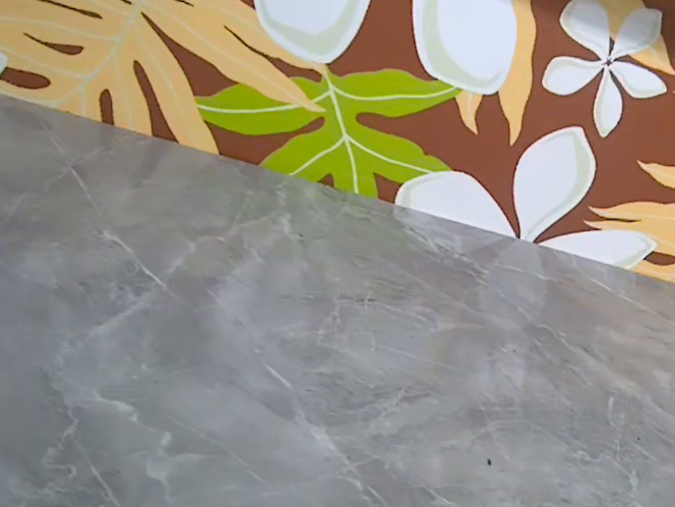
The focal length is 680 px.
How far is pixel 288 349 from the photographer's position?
0.421m

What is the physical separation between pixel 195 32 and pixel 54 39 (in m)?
0.093

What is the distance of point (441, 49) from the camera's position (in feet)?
1.693

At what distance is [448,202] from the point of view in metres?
0.575

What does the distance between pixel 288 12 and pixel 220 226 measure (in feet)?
0.485

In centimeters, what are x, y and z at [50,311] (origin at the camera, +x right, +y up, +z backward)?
(-13.8, -3.0, -42.1)

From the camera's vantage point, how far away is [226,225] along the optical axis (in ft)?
1.677

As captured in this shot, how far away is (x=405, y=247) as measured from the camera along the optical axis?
20.88 inches

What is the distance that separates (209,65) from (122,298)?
0.193 meters

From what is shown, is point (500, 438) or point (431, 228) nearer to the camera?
point (500, 438)

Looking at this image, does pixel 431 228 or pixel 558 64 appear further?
pixel 431 228

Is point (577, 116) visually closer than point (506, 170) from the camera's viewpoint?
Yes

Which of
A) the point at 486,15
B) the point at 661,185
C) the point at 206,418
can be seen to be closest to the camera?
the point at 206,418

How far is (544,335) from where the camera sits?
0.471m

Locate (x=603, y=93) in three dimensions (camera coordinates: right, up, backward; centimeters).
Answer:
(20.3, 11.8, -50.6)

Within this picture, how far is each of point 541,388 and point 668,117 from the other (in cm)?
24.0

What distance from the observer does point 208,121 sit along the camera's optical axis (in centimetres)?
57.7

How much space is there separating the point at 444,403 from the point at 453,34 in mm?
256

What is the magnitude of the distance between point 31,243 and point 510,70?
32.1 centimetres

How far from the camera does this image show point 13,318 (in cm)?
41.2

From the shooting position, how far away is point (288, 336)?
16.91 inches

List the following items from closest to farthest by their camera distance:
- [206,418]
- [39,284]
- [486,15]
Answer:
[206,418] → [39,284] → [486,15]

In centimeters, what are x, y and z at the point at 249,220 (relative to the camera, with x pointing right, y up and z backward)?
(-5.3, 2.0, -52.2)
